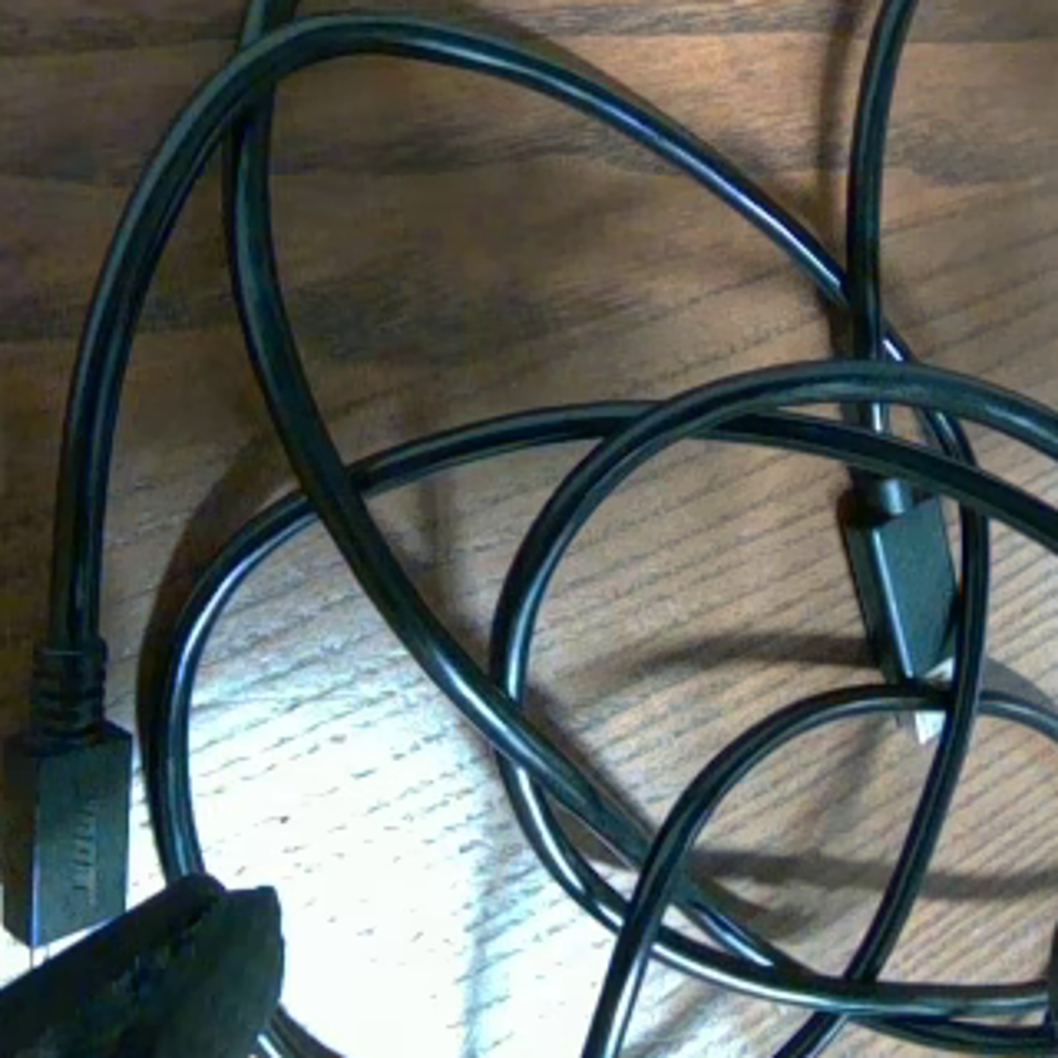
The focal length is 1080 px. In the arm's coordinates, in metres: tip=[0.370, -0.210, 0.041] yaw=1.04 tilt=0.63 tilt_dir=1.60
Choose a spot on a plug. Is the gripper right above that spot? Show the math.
Plug: pixel (67, 755)
Where the gripper would land: (459, 774)
Gap right in the picture ≈ -0.044 m
Gap up in the picture ≈ 0.011 m
Picture right, in the arm's axes = (cos(yaw), sin(yaw)) = (cos(1.04), sin(1.04)) = (0.506, 0.862)
Picture up, in the arm's axes = (-sin(yaw), cos(yaw)) = (-0.862, 0.506)
Move = gap right × picture right + gap up × picture up = -0.044 × (0.506, 0.862) + 0.011 × (-0.862, 0.506) = (-0.032, -0.032) m
Goal = tip + move = (0.370, -0.210) + (-0.032, -0.032) = (0.338, -0.242) m
Distance to move = √((-0.032)² + (-0.032)²) = 0.045 m
Lined up (within 0.02 m)? 0.045 ≥ 0.02, so no
